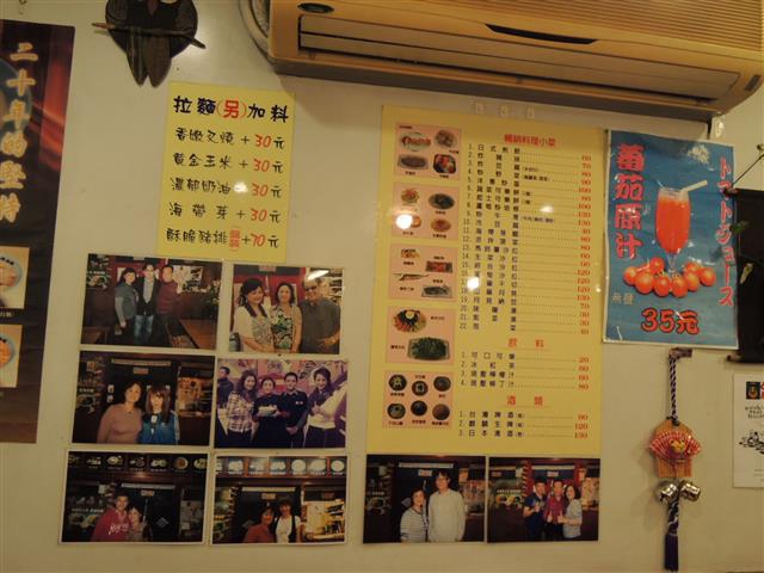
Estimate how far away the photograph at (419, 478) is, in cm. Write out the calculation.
Opposite edges: (364, 499), (484, 499)
Real size: about 20.0 cm
Apparent size = 484 - 364 = 120 px
Focal length: about 530 px
Distance from the camera = focal length * real size / apparent size = 530 * 20.0 / 120 = 88.3 cm
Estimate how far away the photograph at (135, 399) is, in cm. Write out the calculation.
Opposite edges: (75, 396), (212, 402)
Real size: about 21.5 cm
Apparent size = sqrt((212 - 75)^2 + (402 - 396)^2) = 137 px
Distance from the camera = focal length * real size / apparent size = 530 * 21.5 / 137 = 83.2 cm
